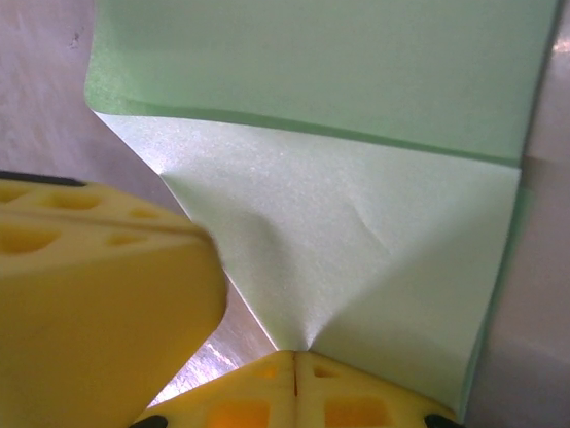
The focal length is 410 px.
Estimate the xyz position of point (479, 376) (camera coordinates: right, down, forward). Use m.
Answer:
(0.030, 0.025, 0.062)

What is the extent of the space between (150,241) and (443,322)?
0.047 m

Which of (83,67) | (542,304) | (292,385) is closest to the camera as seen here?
(542,304)

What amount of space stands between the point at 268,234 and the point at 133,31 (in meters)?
0.062

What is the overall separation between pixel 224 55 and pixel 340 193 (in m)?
0.037

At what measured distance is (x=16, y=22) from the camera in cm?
15.2

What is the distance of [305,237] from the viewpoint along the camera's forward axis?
0.077 m

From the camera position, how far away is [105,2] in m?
0.105

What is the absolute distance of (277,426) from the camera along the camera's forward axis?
0.197ft

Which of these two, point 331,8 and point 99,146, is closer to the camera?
point 331,8

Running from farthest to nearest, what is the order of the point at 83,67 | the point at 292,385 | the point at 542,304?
the point at 83,67 → the point at 292,385 → the point at 542,304

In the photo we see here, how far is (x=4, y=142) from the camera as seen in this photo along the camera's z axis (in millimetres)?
217

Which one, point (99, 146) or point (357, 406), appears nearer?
point (357, 406)

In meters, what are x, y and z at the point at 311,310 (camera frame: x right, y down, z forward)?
(0.005, 0.020, 0.082)

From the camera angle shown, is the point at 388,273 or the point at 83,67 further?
the point at 83,67

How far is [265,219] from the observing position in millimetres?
83

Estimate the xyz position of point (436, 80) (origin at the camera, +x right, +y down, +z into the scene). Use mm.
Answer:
(20, -18, 53)

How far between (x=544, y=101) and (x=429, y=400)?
50 millimetres

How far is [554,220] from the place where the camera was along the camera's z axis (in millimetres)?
49

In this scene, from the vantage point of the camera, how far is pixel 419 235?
0.200 feet

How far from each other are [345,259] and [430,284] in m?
0.016

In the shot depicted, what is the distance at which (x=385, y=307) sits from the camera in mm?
69
